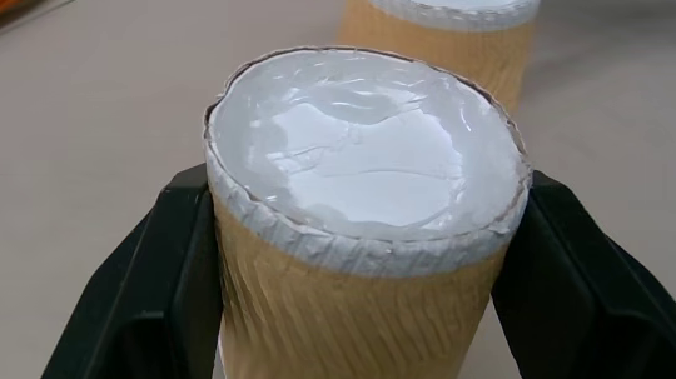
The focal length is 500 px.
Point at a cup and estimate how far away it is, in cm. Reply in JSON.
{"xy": [371, 174], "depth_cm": 7.5}
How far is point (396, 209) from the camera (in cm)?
6.8
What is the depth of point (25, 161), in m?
0.186
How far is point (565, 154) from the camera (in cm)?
20.5
